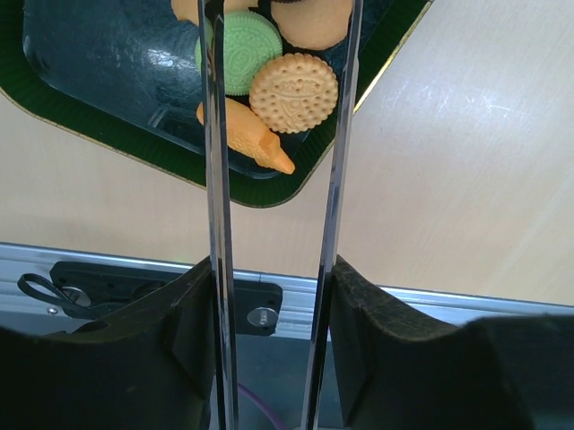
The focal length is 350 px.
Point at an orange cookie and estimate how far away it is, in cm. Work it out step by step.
Position in the image: (293, 93)
Opposite edges: (263, 120), (327, 64)
Size in the image = sqrt((327 - 263)^2 + (120 - 64)^2) = 85 px
Real size ≈ 4.5 cm
Distance from the camera = focal length * real size / size in the image = 350 * 4.5 / 85 = 18.5 cm
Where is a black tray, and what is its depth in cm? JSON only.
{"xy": [118, 55], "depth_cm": 19.2}
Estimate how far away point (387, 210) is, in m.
0.264
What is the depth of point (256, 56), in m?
0.175
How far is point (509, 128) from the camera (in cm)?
22.3
